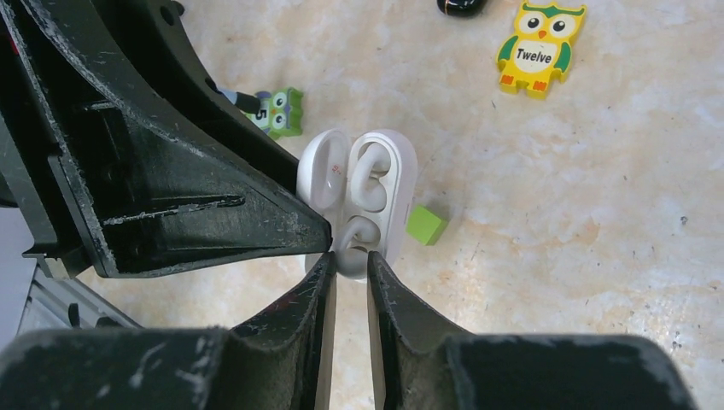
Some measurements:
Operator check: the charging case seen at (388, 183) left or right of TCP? Right.
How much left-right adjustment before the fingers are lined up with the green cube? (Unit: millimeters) Right by 57 mm.
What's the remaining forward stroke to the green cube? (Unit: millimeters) 104 mm.
